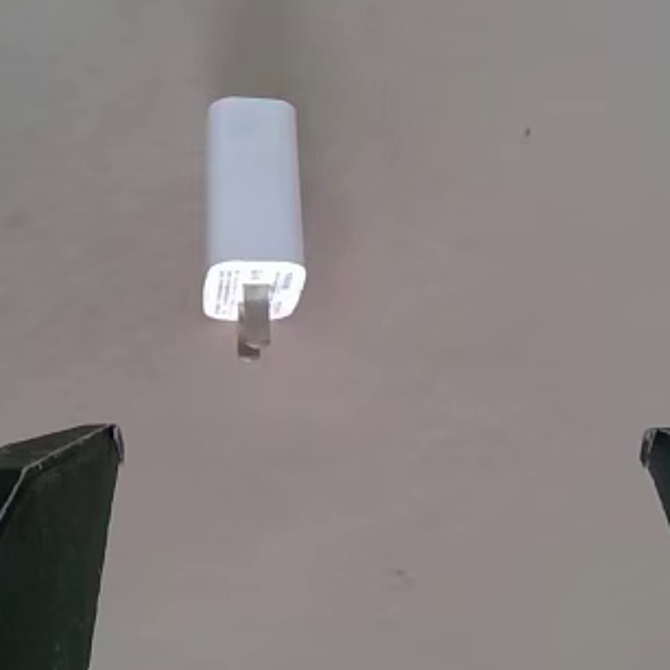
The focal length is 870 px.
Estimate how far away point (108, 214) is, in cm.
24.6
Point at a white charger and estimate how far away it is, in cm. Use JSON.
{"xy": [256, 273], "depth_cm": 20.9}
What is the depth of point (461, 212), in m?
0.269
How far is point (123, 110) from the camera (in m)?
0.256
